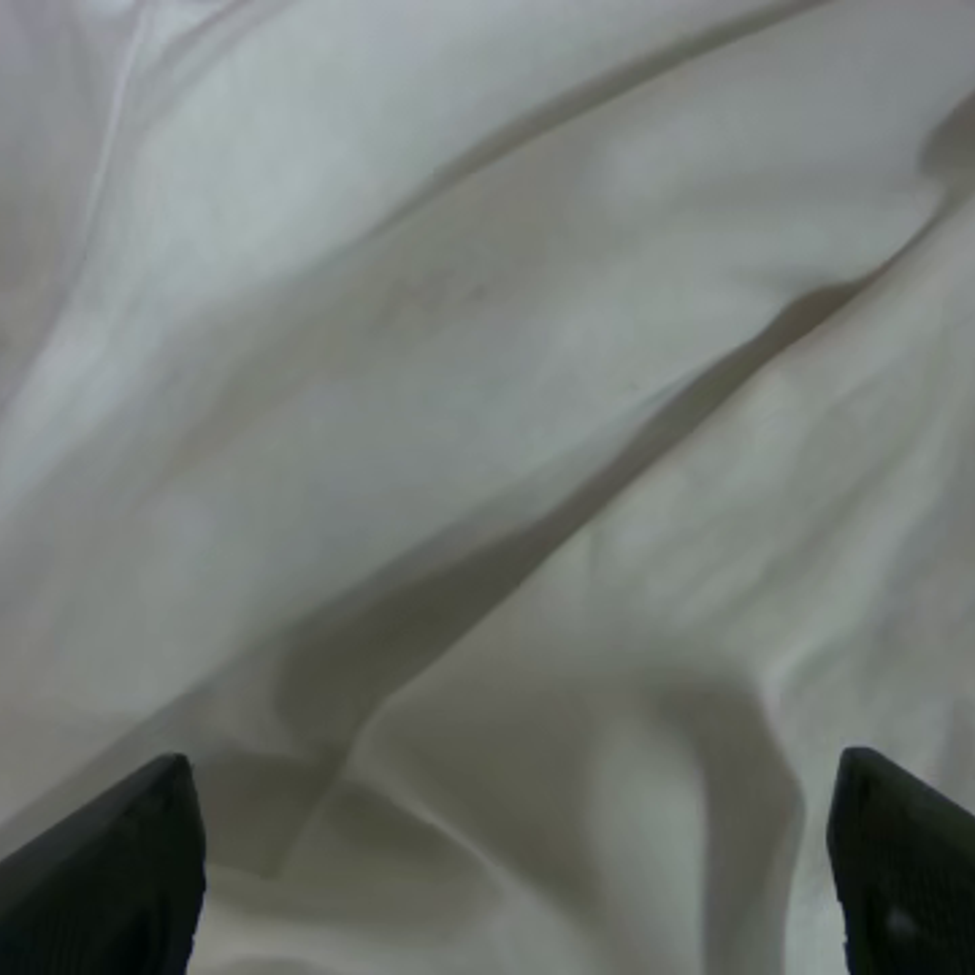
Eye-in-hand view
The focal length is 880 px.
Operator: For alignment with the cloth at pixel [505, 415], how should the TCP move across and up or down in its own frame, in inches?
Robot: left 0.1in; up 1.1in
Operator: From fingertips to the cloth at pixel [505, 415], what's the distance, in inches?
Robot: 2.1in
